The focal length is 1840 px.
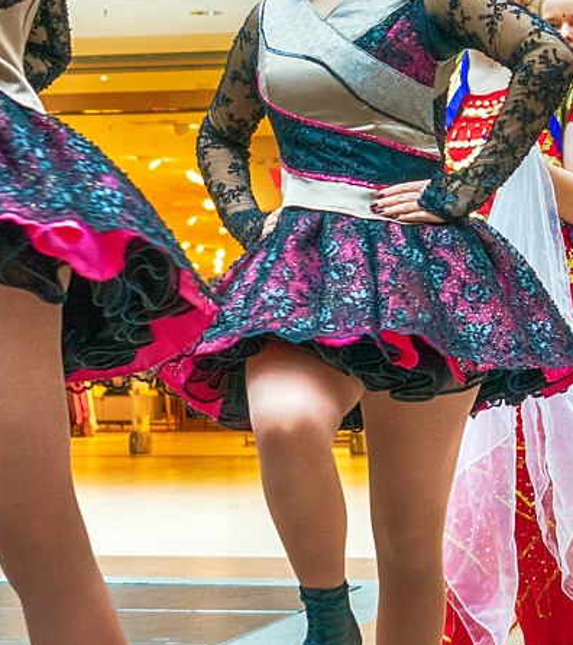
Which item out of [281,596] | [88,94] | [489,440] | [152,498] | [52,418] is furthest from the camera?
[88,94]

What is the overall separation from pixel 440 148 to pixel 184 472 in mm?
10521

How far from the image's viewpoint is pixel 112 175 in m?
2.15

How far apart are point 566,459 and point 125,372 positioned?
5.49 ft

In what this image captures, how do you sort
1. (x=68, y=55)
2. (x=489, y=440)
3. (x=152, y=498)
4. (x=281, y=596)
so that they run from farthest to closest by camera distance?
(x=152, y=498) → (x=281, y=596) → (x=489, y=440) → (x=68, y=55)

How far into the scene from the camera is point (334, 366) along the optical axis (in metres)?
2.78

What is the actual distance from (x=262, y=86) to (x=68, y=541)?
3.73ft

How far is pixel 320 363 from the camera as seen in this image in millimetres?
2801

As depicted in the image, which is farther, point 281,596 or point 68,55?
point 281,596

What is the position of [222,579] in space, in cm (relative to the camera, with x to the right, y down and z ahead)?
(-23, 91, 653)

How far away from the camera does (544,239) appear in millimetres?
3883

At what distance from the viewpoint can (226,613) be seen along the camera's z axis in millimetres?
5563

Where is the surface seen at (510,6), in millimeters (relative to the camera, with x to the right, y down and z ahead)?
(357, -505, 2947)

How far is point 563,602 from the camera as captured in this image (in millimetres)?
4075

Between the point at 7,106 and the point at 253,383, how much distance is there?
788 mm

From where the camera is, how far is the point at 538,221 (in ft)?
12.7

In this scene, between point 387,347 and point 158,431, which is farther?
point 158,431

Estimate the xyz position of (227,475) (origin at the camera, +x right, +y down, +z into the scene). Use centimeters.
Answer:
(-42, 108, 1311)

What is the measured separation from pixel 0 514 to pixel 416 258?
95cm

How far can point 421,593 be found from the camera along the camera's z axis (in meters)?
3.04

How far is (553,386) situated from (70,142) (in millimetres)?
1146

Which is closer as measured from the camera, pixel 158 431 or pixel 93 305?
pixel 93 305

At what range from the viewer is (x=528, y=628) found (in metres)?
4.03
